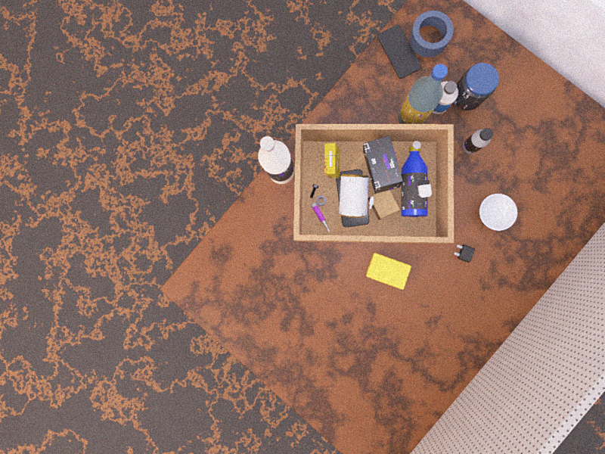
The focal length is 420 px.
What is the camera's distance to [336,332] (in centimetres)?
116.3

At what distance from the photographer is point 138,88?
73.83 inches

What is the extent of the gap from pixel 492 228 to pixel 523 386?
401 mm

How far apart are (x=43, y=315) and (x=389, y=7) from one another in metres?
2.029

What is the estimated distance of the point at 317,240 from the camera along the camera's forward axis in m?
1.062

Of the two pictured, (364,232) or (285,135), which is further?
(285,135)

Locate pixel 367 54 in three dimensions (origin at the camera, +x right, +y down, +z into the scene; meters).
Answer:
(0.186, -0.496, 1.207)

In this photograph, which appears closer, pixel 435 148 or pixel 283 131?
pixel 435 148

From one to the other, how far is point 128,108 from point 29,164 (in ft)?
1.685

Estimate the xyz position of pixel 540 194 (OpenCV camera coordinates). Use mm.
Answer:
(657, -89, 1156)

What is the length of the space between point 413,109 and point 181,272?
0.766 meters

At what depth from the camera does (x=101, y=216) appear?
72.76 inches

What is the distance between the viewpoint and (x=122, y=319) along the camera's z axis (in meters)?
1.814

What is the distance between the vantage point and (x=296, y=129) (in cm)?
108.3

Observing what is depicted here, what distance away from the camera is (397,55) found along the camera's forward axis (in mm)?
1194

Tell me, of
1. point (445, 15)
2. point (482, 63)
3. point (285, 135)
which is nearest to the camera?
point (482, 63)

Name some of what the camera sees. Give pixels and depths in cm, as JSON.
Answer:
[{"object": "plug", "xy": [424, 188], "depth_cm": 109.5}, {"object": "phone", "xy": [398, 51], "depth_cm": 119.4}, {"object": "marker", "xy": [320, 215], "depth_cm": 116.7}]

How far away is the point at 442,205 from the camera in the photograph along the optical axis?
109.7cm
